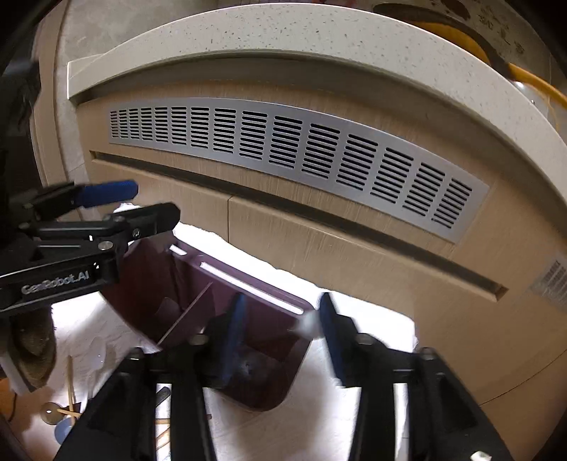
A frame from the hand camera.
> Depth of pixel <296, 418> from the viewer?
6.7 inches
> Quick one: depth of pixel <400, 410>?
6.8 inches
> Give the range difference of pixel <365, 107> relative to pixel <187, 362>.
3.7 inches
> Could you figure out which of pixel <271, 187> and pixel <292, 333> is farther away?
pixel <271, 187>
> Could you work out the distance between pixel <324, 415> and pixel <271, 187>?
10.3 inches
